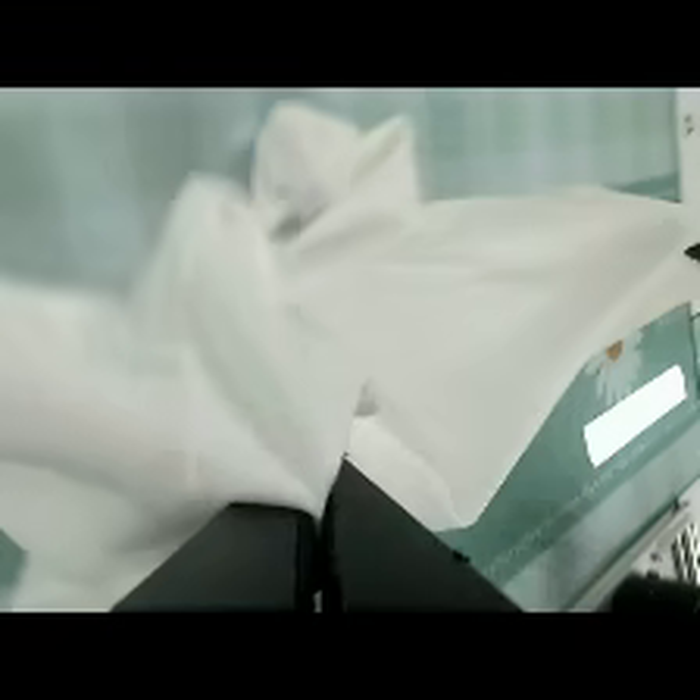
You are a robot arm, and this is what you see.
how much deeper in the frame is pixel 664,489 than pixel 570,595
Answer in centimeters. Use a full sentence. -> The additional distance from the camera to pixel 664,489, beyond pixel 570,595, is 12.7 cm.
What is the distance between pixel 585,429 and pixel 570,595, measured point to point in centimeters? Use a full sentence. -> A string stretched from pixel 585,429 to pixel 570,595 would measure 14.3 cm.
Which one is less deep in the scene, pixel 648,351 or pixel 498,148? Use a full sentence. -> Of pixel 648,351 and pixel 498,148, the one in front from the camera's view is pixel 498,148.
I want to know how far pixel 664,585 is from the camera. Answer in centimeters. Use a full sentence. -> In this image, the depth of pixel 664,585 is roughly 62.3 cm.
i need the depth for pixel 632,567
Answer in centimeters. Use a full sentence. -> The depth at pixel 632,567 is 70.1 cm.
